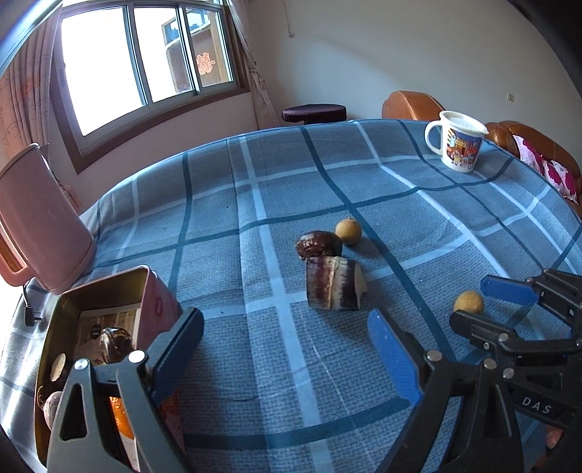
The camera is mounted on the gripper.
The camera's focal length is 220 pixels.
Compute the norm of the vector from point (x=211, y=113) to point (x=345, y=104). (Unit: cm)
142.6 cm

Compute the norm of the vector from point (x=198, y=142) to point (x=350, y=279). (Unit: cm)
161.9 cm

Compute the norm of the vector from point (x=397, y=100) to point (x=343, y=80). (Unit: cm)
101.9 cm

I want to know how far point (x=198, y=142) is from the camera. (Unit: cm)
138.9 cm

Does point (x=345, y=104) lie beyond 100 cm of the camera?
yep

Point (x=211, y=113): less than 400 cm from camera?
yep

